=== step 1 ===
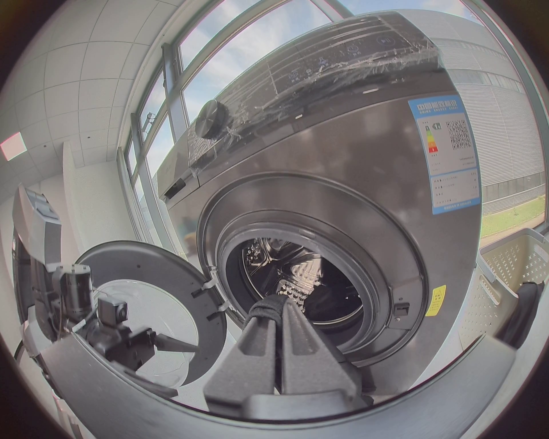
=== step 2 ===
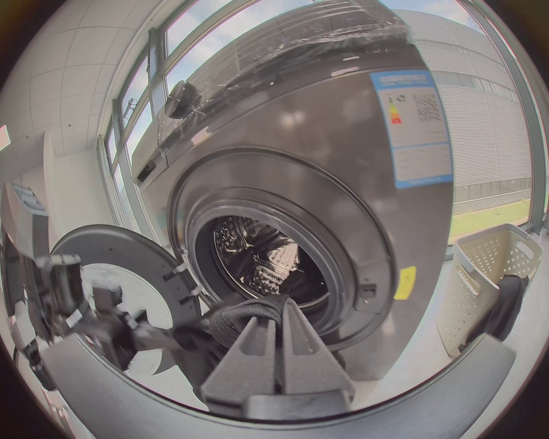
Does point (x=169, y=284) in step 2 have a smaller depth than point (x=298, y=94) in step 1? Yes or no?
No.
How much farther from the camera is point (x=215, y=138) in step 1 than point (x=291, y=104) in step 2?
7 cm.
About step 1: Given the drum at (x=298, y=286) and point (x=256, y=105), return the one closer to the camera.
Point (x=256, y=105).
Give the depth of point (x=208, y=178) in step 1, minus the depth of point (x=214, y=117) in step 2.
7 cm.
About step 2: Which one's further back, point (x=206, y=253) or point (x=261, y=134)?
Point (x=206, y=253).
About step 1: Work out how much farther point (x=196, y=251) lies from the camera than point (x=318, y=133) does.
20 cm.
